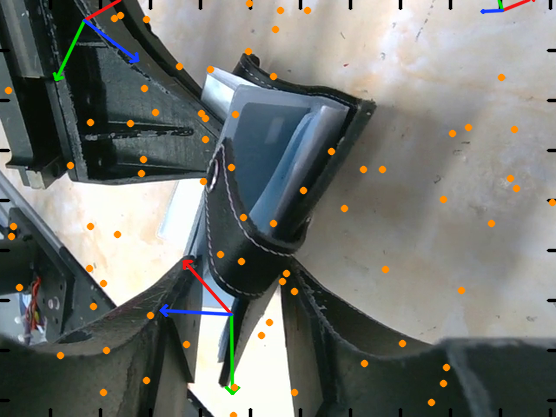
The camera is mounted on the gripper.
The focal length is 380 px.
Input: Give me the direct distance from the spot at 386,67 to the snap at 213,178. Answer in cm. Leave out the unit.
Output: 8.9
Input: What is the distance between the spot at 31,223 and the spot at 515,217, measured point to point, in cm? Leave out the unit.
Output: 47.9
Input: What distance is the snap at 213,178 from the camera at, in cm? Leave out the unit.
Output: 11.8
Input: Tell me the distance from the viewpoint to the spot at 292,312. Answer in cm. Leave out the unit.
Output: 11.0
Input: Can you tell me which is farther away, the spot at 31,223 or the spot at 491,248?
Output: spot at 31,223
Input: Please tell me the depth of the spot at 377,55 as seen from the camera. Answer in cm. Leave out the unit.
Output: 15.9
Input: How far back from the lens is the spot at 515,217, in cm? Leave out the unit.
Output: 13.0
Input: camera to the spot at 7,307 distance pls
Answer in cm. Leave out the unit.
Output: 50.2
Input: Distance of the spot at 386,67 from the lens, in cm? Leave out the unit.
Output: 15.6
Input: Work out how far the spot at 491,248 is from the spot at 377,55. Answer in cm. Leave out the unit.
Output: 8.7
